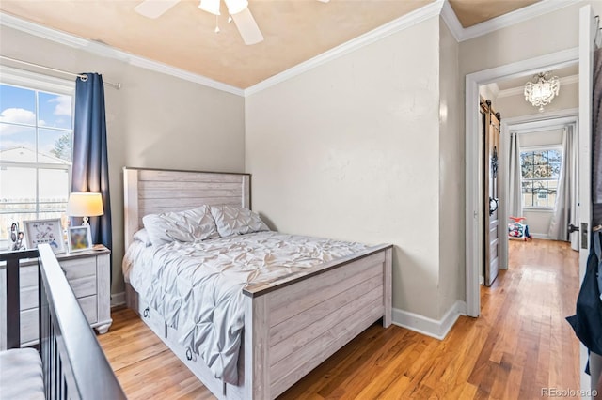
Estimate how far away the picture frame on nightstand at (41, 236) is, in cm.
228.3
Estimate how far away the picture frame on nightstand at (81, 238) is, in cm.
242.0
